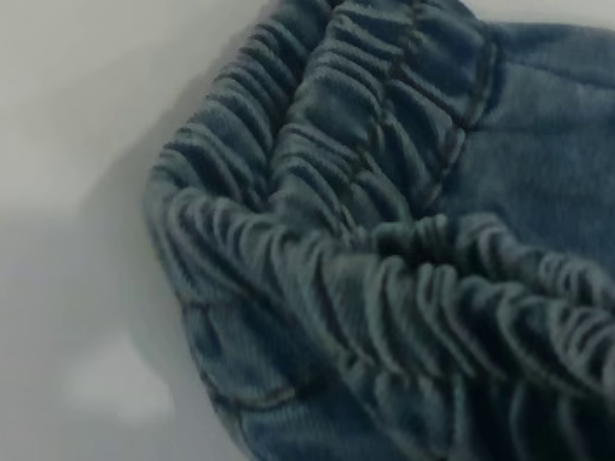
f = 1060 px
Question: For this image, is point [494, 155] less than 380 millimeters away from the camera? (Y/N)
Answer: Y

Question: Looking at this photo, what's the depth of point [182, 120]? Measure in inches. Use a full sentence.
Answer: In this image, the depth of point [182, 120] is roughly 10.3 inches.

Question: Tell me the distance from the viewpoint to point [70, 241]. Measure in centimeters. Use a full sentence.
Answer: The camera sees point [70, 241] at a depth of 24.3 centimeters.

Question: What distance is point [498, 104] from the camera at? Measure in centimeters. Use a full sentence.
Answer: Point [498, 104] sits 28.9 centimeters from the camera.

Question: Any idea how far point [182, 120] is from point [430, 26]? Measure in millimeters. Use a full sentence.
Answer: Going straight from point [182, 120] to point [430, 26] covers 73 millimeters.

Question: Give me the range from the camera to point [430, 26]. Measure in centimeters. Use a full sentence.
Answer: From the lens, point [430, 26] is about 28.7 centimeters away.

